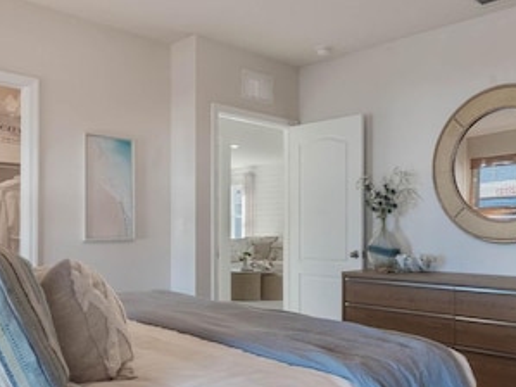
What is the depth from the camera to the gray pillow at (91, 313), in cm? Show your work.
Opposite edges: (69, 259), (109, 380)
Actual size across the line of sight ≈ 30.7 cm
Size in the image = √((109 - 69)² + (380 - 259)²) = 127 px
Focal length ≈ 500 px
Distance = focal length × actual size / size in the image = 500 × 30.7 / 127 = 120.9 cm
